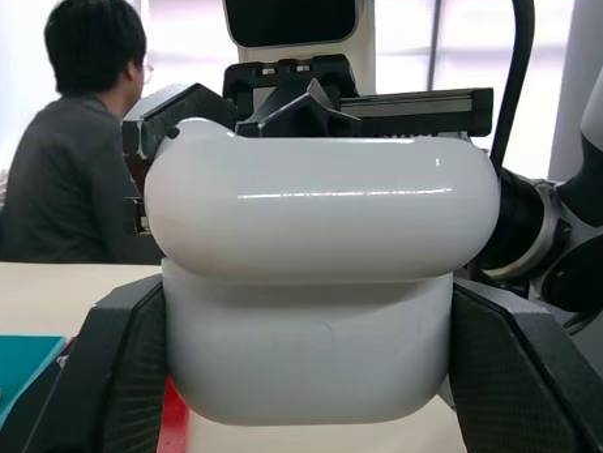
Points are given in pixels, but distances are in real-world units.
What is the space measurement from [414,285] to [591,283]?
11.03 inches

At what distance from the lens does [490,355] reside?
0.078 m

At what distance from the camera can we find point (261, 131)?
13.8cm

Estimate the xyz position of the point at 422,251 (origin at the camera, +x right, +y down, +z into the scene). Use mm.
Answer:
(17, 4, 76)

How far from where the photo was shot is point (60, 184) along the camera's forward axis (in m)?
0.983

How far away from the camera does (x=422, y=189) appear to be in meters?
0.074

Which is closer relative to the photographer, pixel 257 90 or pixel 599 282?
pixel 257 90

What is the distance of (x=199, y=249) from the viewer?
0.074 meters

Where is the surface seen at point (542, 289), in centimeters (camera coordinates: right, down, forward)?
(15.0, 4.0, 33.1)

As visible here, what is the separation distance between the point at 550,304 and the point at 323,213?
1.015ft

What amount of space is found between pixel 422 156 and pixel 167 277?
4.5 cm

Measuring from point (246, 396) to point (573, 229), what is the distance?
0.294 meters

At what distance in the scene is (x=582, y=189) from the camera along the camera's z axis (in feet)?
1.036

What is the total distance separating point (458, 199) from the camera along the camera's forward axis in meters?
0.075

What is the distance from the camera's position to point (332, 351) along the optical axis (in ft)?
0.269

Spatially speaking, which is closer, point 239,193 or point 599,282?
point 239,193

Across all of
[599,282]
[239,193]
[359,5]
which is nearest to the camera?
[239,193]

